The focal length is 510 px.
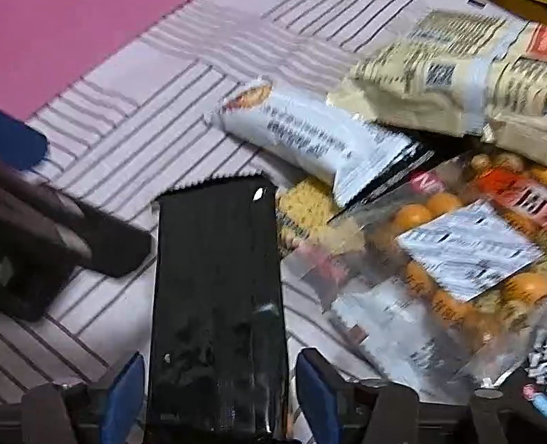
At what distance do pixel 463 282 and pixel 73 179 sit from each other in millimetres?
190

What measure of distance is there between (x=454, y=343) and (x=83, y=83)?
0.255 m

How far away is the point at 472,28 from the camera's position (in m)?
0.294

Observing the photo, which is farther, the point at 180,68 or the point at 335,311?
the point at 180,68

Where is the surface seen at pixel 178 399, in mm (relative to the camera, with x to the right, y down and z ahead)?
(-30, 58, 162)

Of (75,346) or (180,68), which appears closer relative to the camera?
(75,346)

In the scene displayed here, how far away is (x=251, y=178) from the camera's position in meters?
0.217

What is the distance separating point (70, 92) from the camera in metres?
0.293

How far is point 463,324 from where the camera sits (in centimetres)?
16.7

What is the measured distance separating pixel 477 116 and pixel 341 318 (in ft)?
0.371

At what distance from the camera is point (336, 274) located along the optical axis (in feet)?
0.669

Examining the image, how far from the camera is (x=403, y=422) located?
83 mm

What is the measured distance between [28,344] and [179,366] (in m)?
0.068

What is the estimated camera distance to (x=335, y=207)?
23.7 centimetres

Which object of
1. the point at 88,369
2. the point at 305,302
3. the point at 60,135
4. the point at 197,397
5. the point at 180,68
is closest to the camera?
the point at 197,397

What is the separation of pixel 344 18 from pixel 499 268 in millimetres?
259

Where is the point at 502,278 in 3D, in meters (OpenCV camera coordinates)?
(0.082, 0.019, 0.173)

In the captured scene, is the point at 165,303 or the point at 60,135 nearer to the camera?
the point at 165,303

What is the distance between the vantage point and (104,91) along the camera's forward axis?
0.969 feet

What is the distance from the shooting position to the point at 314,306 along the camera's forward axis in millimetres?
219

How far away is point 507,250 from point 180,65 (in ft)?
0.742

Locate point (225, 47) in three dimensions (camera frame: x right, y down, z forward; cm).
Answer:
(-3.0, -11.6, 33.1)

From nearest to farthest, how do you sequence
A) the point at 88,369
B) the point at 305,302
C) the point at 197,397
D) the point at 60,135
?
the point at 197,397
the point at 88,369
the point at 305,302
the point at 60,135
